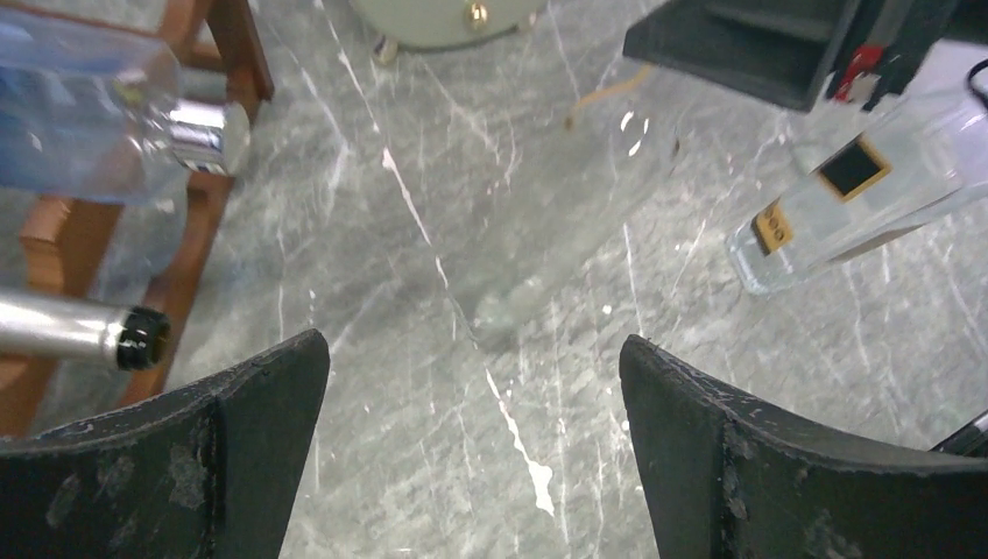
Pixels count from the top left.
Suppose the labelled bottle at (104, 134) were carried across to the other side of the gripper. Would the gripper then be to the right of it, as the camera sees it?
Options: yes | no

no

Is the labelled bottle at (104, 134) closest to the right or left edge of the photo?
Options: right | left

left

